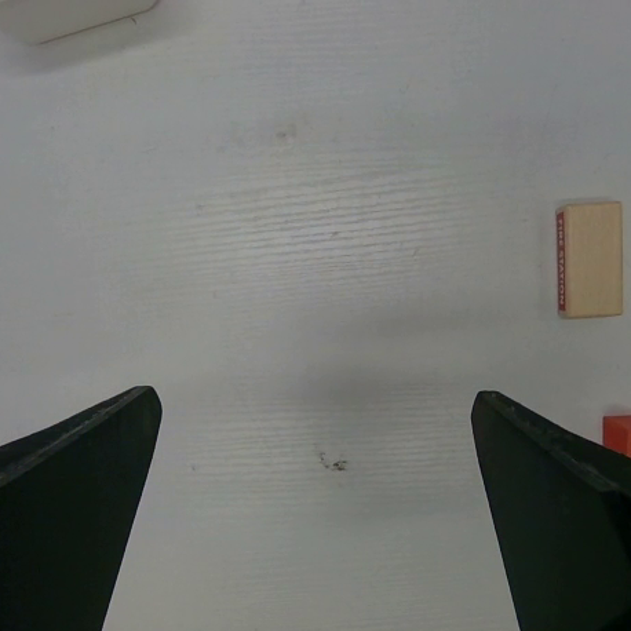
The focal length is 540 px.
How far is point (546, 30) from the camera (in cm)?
27.9
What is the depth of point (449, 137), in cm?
28.7
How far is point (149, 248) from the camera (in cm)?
30.0
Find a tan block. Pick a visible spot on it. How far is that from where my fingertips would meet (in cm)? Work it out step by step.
Where the fingertips would meet: pixel (315, 400), depth ≈ 14.9 cm
Tan block: pixel (590, 228), depth ≈ 27.5 cm
Ahead = object depth - fingertip depth = 27.5 - 14.9 = 12.6 cm
Right of the fingertips ≈ 13.6 cm
Down from the fingertips ≈ -7.4 cm
Distance = √(ahead² + right² + down²) = √(12.6² + 13.6² + (-7.4)²) = 20.0 cm
